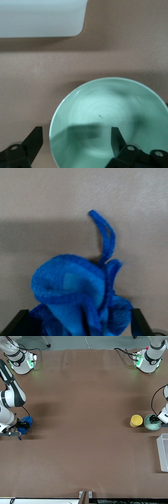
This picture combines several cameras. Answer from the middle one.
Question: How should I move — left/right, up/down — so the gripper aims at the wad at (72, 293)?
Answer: Left 0 cm; up 3 cm

